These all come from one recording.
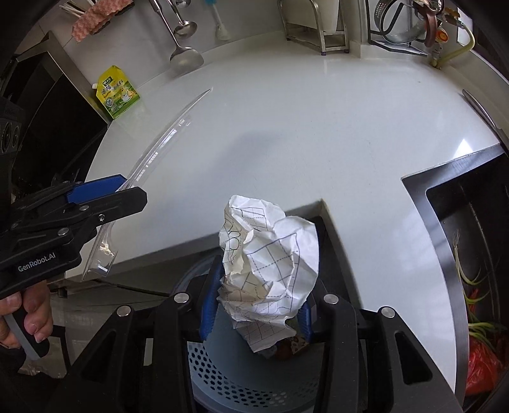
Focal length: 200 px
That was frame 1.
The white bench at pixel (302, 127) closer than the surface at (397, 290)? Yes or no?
no
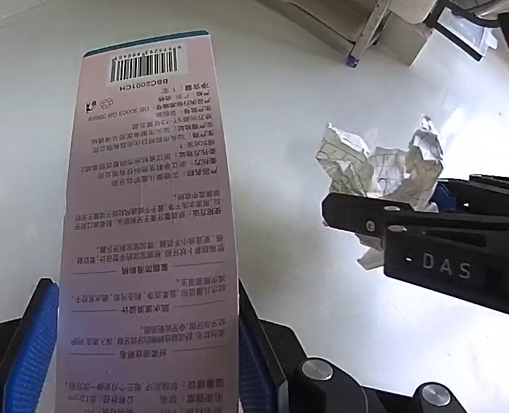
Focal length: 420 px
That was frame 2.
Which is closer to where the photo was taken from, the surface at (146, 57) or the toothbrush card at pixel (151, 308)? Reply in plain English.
For the surface at (146, 57) versus the toothbrush card at pixel (151, 308), closer to the camera is the toothbrush card at pixel (151, 308).
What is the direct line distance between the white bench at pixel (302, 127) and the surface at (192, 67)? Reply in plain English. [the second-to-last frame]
The straight-line distance between the white bench at pixel (302, 127) and the surface at (192, 67) is 18.4 inches.
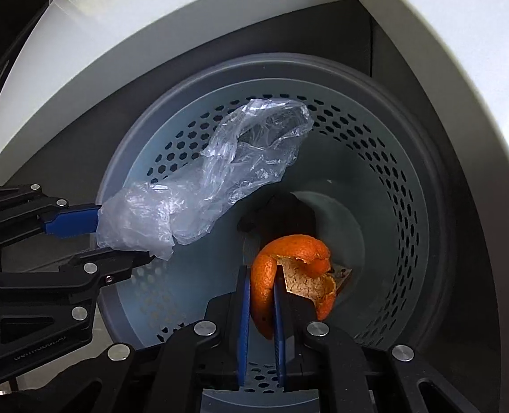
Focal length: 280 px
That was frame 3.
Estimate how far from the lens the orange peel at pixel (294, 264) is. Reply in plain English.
From the lens, the orange peel at pixel (294, 264) is about 4.7 inches away.
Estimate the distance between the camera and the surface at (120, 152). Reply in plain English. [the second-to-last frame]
The surface at (120, 152) sits 5.1 inches from the camera.
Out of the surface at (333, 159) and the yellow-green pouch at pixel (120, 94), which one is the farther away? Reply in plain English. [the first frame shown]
Between the surface at (333, 159) and the yellow-green pouch at pixel (120, 94), the greater distance from the camera belongs to the yellow-green pouch at pixel (120, 94).
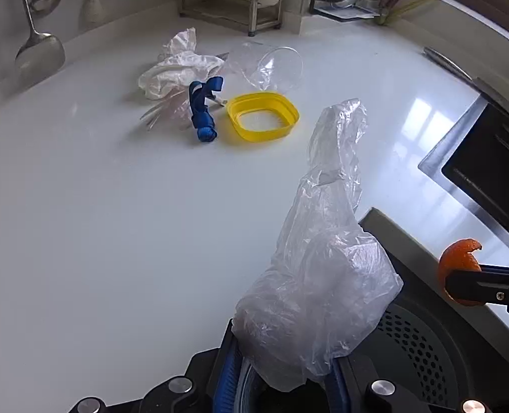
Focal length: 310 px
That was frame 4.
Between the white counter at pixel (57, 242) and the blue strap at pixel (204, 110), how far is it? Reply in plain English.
The white counter at pixel (57, 242) lies at a distance from the blue strap at pixel (204, 110) of about 7.5 inches.
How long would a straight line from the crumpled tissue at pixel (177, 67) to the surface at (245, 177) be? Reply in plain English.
The distance separating the crumpled tissue at pixel (177, 67) and the surface at (245, 177) is roughly 7.2 inches.
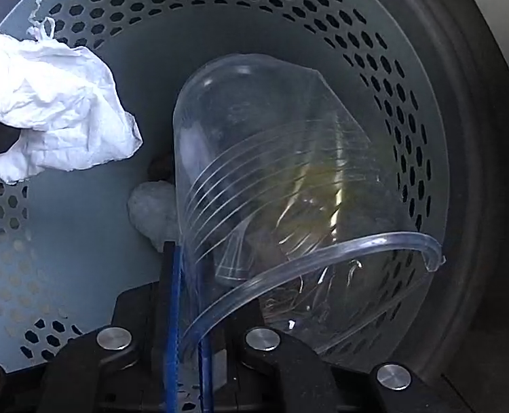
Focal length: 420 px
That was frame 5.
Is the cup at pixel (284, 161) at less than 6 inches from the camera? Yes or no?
yes
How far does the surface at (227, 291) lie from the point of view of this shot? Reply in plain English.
Relative to the camera, the surface at (227, 291) sits at a depth of 3.9 inches.
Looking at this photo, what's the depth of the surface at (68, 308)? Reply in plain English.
The z-distance from the camera to the surface at (68, 308) is 9.2 inches.
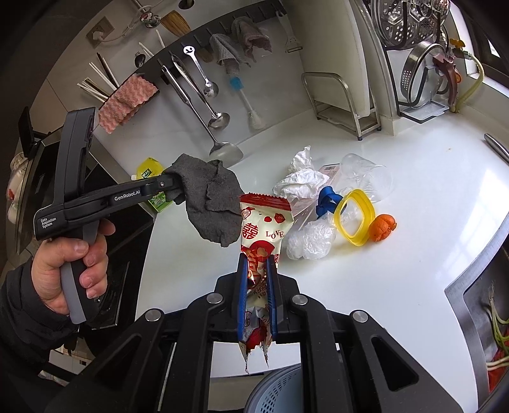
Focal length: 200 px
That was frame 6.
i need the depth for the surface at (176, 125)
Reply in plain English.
Seen from the camera, the surface at (176, 125) lies at a depth of 20.6 inches.
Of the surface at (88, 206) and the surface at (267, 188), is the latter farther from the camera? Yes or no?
yes
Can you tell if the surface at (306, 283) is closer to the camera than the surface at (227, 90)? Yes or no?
yes
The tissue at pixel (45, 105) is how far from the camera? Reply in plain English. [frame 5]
The tissue at pixel (45, 105) appears at a camera distance of 4.9 inches.
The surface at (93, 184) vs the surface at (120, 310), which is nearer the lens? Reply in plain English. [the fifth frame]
Of the surface at (120, 310) and the surface at (93, 184), the one nearer the lens is the surface at (120, 310).
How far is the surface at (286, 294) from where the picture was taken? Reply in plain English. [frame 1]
Looking through the camera, the surface at (286, 294) is about 3.1 inches away.
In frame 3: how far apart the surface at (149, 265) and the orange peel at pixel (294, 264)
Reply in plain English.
The surface at (149, 265) and the orange peel at pixel (294, 264) sit about 6.2 inches from each other.
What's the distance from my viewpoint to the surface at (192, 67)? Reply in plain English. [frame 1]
In camera coordinates, the surface at (192, 67) has a depth of 17.0 inches.
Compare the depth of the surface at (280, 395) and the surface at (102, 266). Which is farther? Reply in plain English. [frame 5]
Looking at the surface at (280, 395) and the surface at (102, 266), the one further back is the surface at (102, 266).
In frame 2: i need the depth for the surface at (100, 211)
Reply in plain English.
From the look of it, the surface at (100, 211) is 4.8 inches from the camera.
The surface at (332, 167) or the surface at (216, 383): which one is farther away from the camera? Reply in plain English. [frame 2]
Between the surface at (332, 167) and the surface at (216, 383), the greater distance from the camera belongs to the surface at (332, 167).
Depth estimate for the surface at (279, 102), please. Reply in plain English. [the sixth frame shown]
Seen from the camera, the surface at (279, 102) lies at a depth of 20.6 inches.
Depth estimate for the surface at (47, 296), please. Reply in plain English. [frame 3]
The camera sees the surface at (47, 296) at a depth of 3.5 inches.
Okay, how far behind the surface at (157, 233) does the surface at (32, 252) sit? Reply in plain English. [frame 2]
The range offset of the surface at (32, 252) beyond the surface at (157, 233) is 2.8 inches.
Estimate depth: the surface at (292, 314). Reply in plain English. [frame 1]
The distance between the lens and the surface at (292, 314) is 3.1 inches.
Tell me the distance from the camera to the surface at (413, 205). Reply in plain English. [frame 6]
The distance from the camera to the surface at (413, 205) is 9.4 inches.
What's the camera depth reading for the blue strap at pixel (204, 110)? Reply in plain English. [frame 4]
The blue strap at pixel (204, 110) is at a depth of 11.9 inches.
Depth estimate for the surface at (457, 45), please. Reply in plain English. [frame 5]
Measured from the camera, the surface at (457, 45) is 4.8 inches away.
